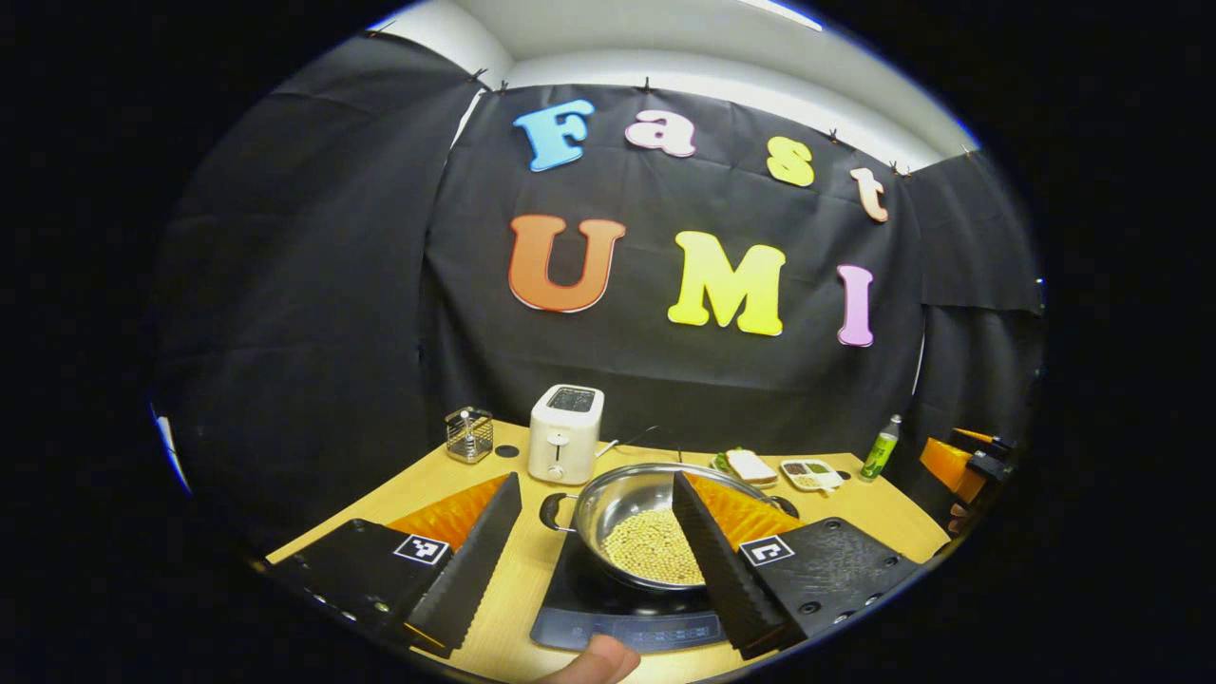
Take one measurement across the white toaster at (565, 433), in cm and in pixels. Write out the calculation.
Real size ≈ 11.9 cm
Edge pixels: (529, 428), (598, 439)
Size in pixels = √((598 - 529)² + (439 - 428)²) = 70 px
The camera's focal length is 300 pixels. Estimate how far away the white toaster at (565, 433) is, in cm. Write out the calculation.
Depth = focal length × real size / size in pixels = 300 × 11.9 / 70 = 51.0 cm
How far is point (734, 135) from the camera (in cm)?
74.3
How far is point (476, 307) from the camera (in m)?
0.767
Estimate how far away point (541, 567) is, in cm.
28.2
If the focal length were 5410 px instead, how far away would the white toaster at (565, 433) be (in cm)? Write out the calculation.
Depth = focal length × real size / size in pixels = 5410 × 11.9 / 70 = 919.7 cm
